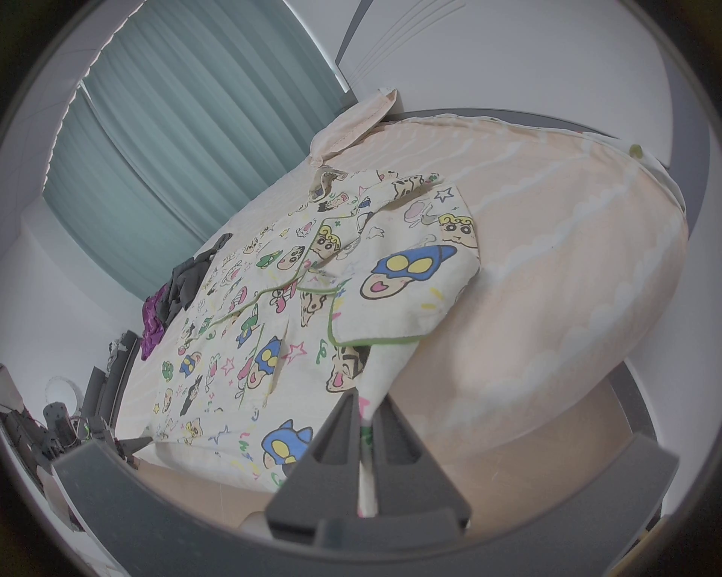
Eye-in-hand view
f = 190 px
Prompt: What distance separates the surface at [477, 429] from the camera? Give it in inches.
Response: 3.1 inches

Prompt: checking depth order, the surface at [299, 130] or the surface at [311, 165] nearer the camera?
Response: the surface at [311, 165]

Prompt: What depth does the camera see the surface at [469, 443] at? Give it in inches.
Response: 3.0 inches

Prompt: Give the depth of the surface at [502, 397] relative to the camera. Give it in inches.
Response: 3.3 inches

Prompt: Which of the surface at [243, 239] or the surface at [375, 127] is the shorter distance from the camera?
Response: the surface at [243, 239]

